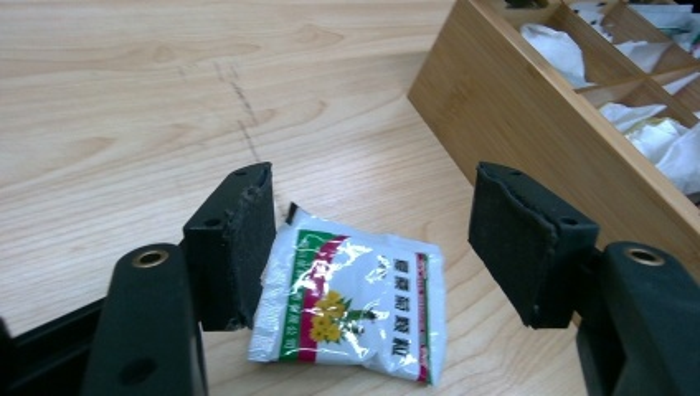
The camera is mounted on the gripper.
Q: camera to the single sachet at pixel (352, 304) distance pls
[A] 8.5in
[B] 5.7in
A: B
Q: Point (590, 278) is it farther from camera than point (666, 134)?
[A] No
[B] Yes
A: A
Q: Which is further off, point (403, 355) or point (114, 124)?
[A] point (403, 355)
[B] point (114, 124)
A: B
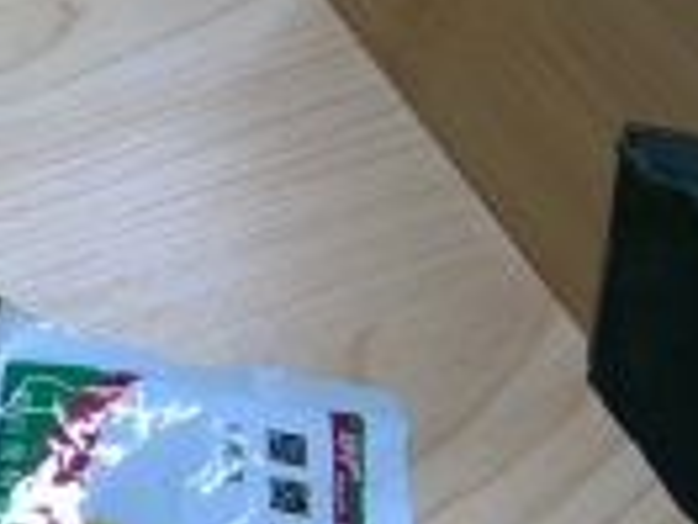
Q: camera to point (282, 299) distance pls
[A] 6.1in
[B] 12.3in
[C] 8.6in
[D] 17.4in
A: C
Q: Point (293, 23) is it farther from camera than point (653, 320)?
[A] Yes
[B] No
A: A
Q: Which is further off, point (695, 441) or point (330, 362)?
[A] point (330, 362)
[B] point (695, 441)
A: A
